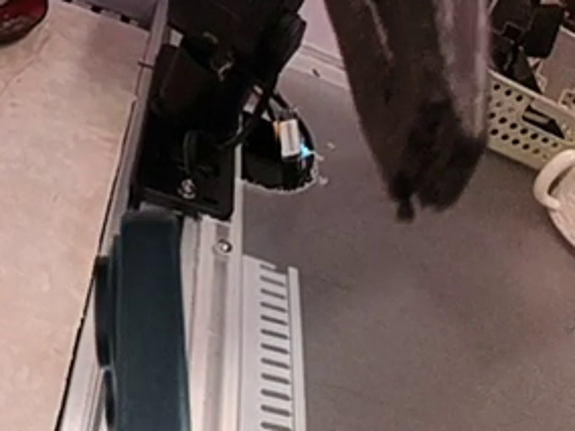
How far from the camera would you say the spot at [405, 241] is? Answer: 21.8 inches
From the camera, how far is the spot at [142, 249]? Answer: 3.2 inches
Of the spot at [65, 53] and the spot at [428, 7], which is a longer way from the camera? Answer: the spot at [65, 53]
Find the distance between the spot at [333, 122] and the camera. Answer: 25.1 inches
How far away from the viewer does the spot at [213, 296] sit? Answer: 16.5 inches
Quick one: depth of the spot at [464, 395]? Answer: 18.0 inches
